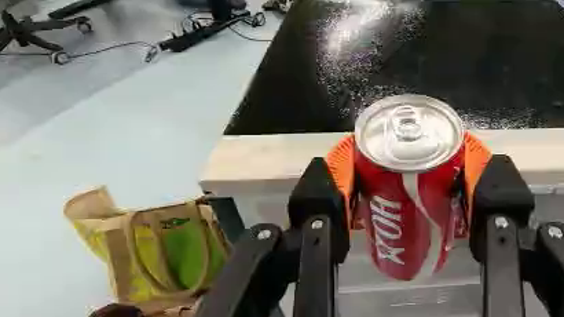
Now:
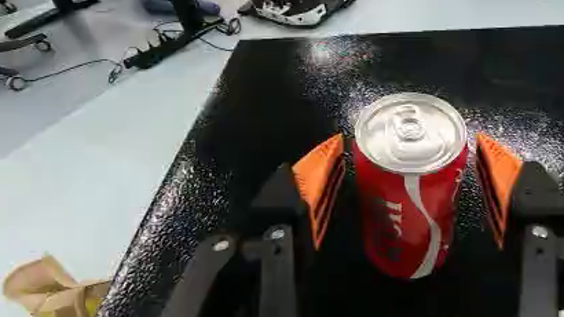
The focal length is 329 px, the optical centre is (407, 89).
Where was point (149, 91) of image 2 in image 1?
[182, 71]
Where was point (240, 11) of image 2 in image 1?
[264, 6]
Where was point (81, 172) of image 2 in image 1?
[120, 136]
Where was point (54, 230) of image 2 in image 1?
[95, 182]
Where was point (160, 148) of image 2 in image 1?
[190, 119]
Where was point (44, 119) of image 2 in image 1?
[86, 90]
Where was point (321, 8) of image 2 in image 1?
hidden
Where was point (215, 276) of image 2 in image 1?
on the gripper
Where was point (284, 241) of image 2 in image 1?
on the gripper
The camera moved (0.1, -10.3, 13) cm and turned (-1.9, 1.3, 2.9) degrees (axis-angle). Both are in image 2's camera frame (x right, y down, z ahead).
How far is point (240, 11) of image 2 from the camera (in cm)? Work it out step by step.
In image 1: (264, 6)
Lens distortion: small
Without the rotation = (264, 6) rotated by (1.9, -1.3, -2.9) degrees = (249, 1)
Parallax in y = 1 - 11 = -10 px
Pixels from centre = 1 - 89 = -88 px
Depth = (focal length × move down - pixels from centre × move ahead) / parallax = (329 × (-10.3) - (-88) × 13) / (-10) = (-3388.7 - (-1144)) / (-10) = -2244.7 / (-10) = 224.5 cm
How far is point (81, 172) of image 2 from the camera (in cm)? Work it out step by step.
In image 1: (120, 136)
Lens distortion: too large to triangulate
Depth ≈ 121.2 cm
